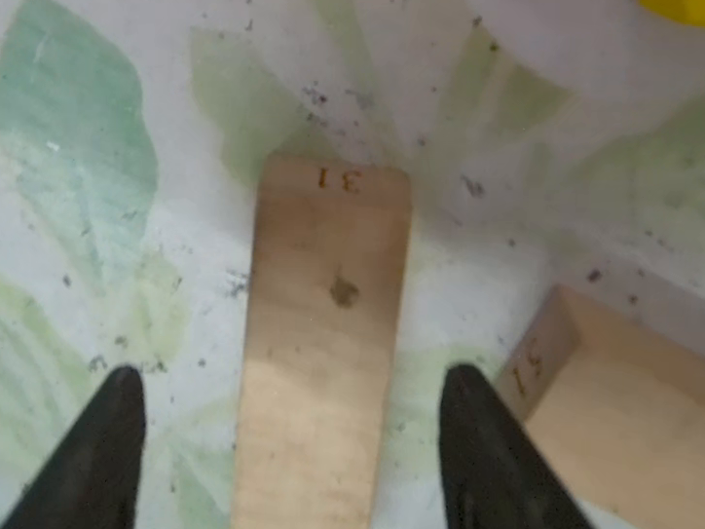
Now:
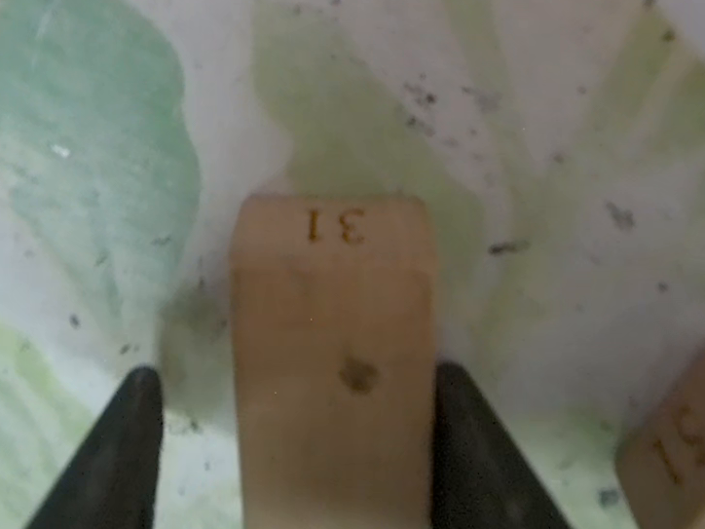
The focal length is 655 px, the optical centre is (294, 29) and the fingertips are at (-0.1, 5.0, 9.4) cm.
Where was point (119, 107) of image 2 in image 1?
[95, 111]
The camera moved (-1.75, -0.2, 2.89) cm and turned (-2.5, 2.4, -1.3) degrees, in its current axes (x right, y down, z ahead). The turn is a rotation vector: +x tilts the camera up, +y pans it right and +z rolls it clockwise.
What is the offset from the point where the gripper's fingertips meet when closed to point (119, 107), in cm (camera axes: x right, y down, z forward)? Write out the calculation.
Same point in image 1: (95, 111)
Lens distortion: small
Without the rotation = (95, 111) rotated by (2.5, -2.4, 1.3) degrees = (64, 78)
Shift in x = 64 - 119 = -55 px
Pixels from centre = 64 - 294 = -230 px
Depth = (focal length × move right - pixels from centre × move ahead) / shift = (655 × (-1.75) - (-230) × 2.89) / (-55) = (-1146.25 - (-664.7)) / (-55) = -481.55 / (-55) = 8.8 cm
Right of the camera = (x - centre x) × depth / focal length = (119 - 294) × 8.8 / 655 = -2.4 cm
Down from the camera = (y - centre y) × depth / focal length = (107 - 29) × 8.8 / 655 = 1.0 cm
Offset = (right, down, depth) - fingertips = (-2.4, 1.0, 8.8) - (-0.1, 5.0, 9.4) = (-2.3, -4.0, -0.6) cm
Between the fingers? no
